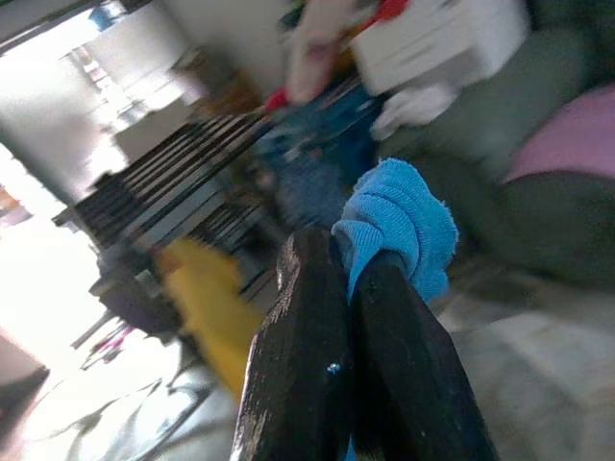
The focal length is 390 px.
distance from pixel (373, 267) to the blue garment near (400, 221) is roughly 1.8 centimeters
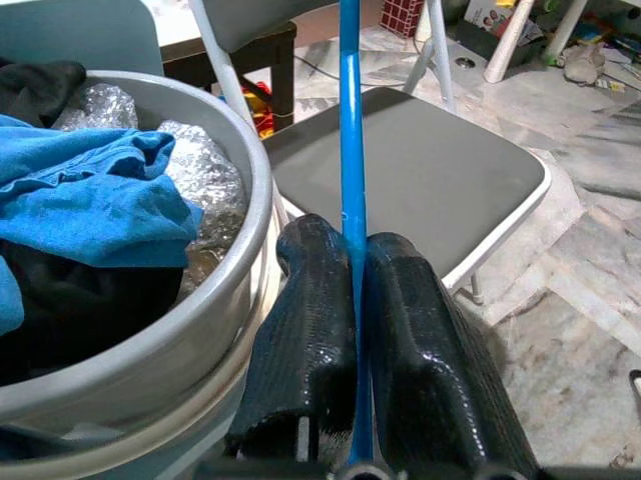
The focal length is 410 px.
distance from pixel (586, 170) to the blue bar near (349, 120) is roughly 148.1 centimeters
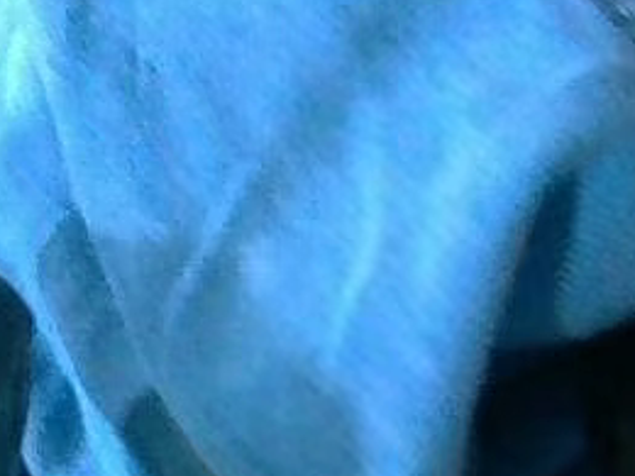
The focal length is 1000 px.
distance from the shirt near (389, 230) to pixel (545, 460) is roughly 3.0 centimeters
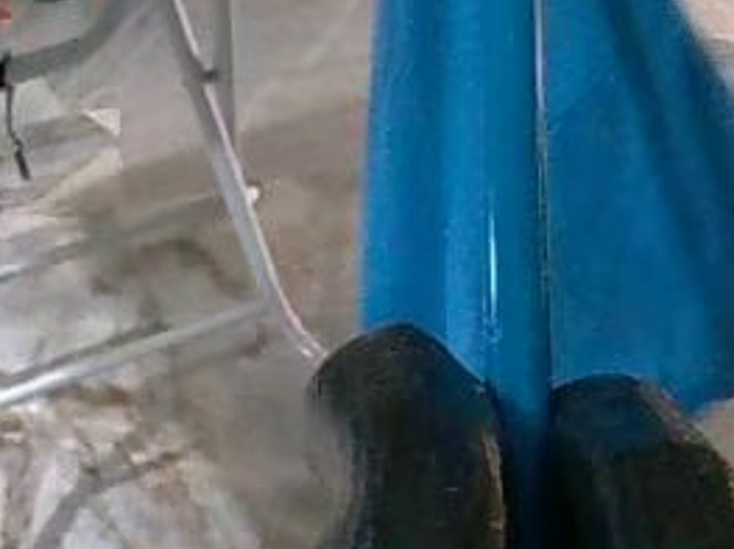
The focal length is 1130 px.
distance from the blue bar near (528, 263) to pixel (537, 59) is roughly 2.7 centimeters
